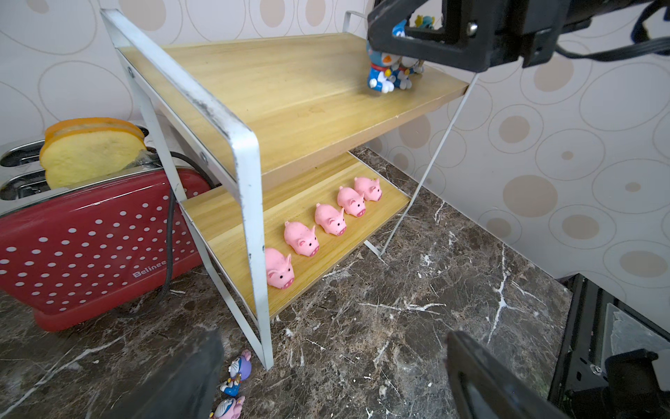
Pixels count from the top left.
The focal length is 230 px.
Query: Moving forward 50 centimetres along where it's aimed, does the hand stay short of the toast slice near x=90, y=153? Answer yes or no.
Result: no
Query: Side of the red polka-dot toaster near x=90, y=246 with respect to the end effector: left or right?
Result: left
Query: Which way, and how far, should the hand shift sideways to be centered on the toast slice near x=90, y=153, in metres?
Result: 0.295 metres to the left
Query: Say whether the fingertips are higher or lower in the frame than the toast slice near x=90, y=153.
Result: lower
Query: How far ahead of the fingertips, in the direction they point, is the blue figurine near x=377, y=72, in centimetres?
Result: about 15.2 centimetres
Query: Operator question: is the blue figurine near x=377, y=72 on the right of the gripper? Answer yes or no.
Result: yes
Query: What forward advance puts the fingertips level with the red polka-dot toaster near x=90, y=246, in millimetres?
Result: about 177 millimetres
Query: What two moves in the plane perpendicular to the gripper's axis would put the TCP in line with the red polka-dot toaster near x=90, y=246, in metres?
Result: 0.300 metres to the left, 0.081 metres down
